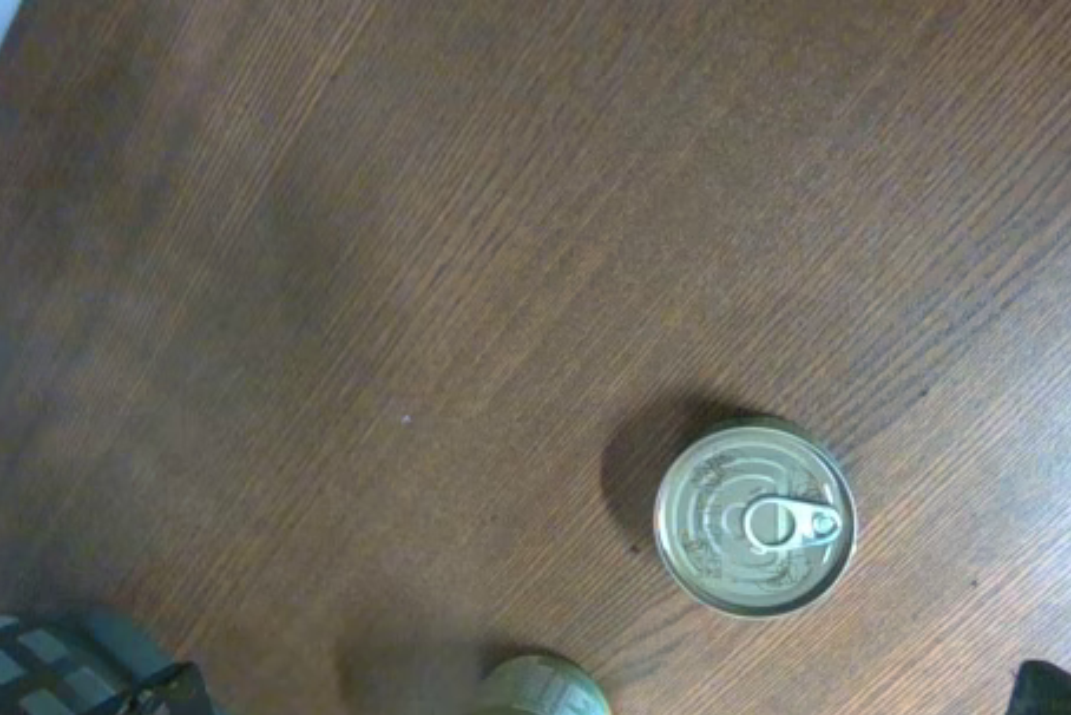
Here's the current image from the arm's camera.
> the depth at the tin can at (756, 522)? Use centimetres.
around 29.1cm
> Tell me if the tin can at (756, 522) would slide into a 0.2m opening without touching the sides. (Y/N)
Y
